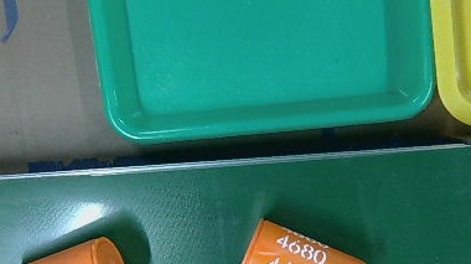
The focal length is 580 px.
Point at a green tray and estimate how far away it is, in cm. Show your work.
Pixel: (244, 26)
Opposite edges: (93, 32), (428, 5)
Span in pixels = sqrt((428 - 93)^2 + (32 - 5)^2) = 336 px
True span ≈ 24.8 cm
Depth = focal length * true span / span in pixels = 580 * 24.8 / 336 = 42.8 cm
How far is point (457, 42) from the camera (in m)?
0.44
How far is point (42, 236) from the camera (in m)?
0.42
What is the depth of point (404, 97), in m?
0.44
